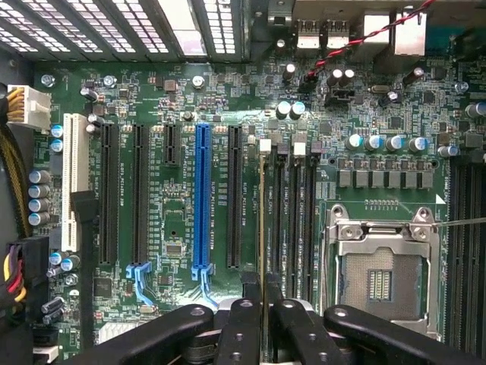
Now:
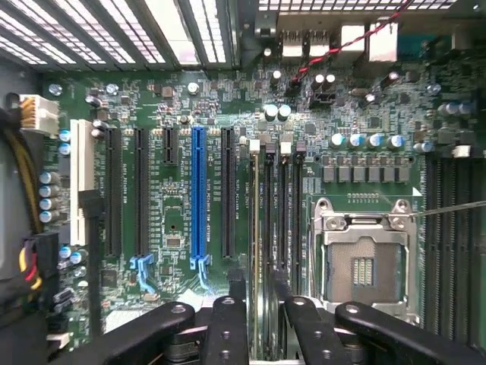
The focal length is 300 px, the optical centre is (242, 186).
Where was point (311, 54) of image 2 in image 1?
[329, 46]
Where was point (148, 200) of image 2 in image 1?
[147, 203]
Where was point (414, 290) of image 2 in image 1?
[435, 306]
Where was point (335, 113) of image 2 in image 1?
[352, 112]
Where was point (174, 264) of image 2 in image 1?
[174, 273]
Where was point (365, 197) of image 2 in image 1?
[384, 204]
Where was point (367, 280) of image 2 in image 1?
[384, 294]
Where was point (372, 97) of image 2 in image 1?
[395, 95]
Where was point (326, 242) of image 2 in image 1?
[340, 253]
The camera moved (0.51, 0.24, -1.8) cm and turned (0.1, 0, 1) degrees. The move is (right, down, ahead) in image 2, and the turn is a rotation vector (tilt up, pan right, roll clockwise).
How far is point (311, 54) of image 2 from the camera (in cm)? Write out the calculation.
Match in image 1: (329, 46)
Lens distortion: small
Without the rotation = (329, 46) rotated by (-0.1, 0, -1) degrees = (326, 45)
Shift in x = 326 - 311 = 15 px
Pixels from centre = 326 - 242 = 84 px
Depth = (focal length * move right - pixels from centre * move ahead) / shift = (300 * 0.51 - 84 * (-1.8)) / 15 = (153 - (-151.2)) / 15 = 304.2 / 15 = 20.3 cm
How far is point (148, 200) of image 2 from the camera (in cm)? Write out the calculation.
Match in image 1: (147, 203)
Lens distortion: small
Without the rotation = (147, 203) rotated by (-0.1, 0, -1) degrees = (147, 205)
Shift in y = 205 - 200 = 5 px, too small to triangulate
Depth ≈ 21.3 cm
